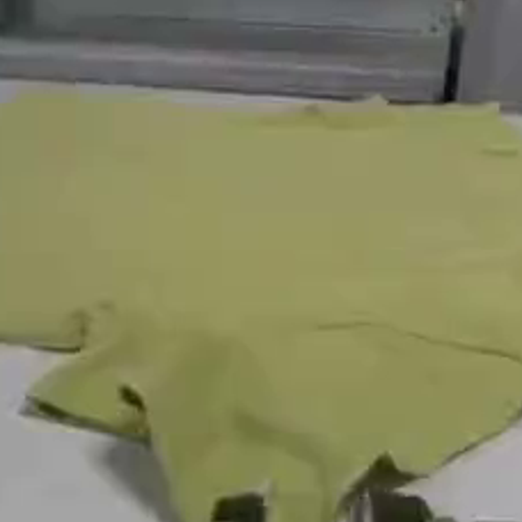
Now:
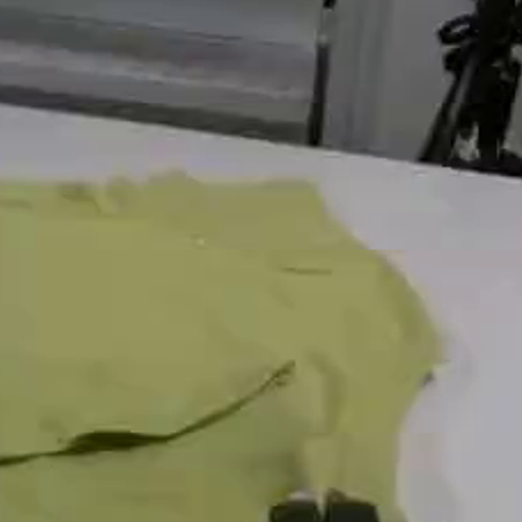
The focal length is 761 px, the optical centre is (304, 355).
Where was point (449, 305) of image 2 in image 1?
out of view
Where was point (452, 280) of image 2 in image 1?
out of view
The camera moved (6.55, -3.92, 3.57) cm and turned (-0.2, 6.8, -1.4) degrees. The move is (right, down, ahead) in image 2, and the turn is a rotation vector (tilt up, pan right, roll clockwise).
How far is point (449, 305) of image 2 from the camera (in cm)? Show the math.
In image 1: out of view, so can't triangulate
Depth ≈ 42.6 cm
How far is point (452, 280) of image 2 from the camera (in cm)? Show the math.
In image 1: out of view, so can't triangulate
Depth ≈ 45.7 cm
